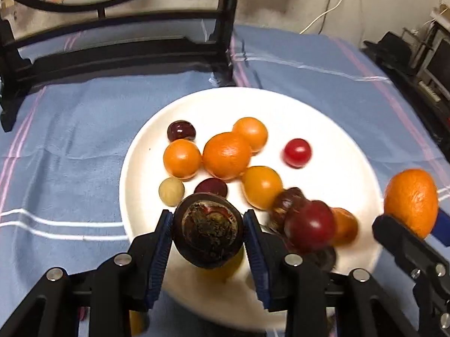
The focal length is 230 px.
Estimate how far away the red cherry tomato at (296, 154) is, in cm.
23.8
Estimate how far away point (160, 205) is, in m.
0.196
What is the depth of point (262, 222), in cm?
19.7
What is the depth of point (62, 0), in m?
0.194
